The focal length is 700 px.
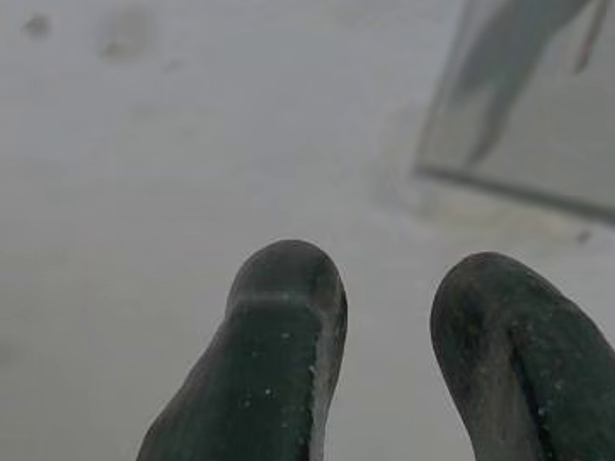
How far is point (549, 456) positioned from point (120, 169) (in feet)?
0.966

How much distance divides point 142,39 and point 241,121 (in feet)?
0.180

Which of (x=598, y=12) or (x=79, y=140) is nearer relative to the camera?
(x=598, y=12)

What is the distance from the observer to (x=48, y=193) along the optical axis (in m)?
0.337

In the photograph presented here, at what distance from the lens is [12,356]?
0.378 m

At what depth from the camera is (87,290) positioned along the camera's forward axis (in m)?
0.359

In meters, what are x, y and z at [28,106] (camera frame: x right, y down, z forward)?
(-0.126, -0.056, 0.319)

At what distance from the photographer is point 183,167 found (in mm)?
328

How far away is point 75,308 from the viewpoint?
14.34 inches

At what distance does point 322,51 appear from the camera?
301mm

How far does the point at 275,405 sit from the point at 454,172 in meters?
0.269

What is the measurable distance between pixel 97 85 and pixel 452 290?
0.256 meters

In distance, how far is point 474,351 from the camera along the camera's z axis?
86mm

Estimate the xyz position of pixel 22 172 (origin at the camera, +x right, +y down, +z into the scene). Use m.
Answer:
(-0.134, -0.027, 0.333)

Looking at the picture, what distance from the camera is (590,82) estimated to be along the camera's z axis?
297 millimetres

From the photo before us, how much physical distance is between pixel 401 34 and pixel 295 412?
0.256 meters

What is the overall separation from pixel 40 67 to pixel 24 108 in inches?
0.83

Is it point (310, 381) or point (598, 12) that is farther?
point (598, 12)

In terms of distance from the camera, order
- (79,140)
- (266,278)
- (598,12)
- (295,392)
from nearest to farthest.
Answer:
1. (295,392)
2. (266,278)
3. (598,12)
4. (79,140)

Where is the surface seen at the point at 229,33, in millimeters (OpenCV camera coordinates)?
(-34, -85, 300)

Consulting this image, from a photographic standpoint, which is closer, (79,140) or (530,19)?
(530,19)

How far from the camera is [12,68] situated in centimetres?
31.2

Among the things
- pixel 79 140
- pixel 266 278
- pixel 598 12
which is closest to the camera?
pixel 266 278
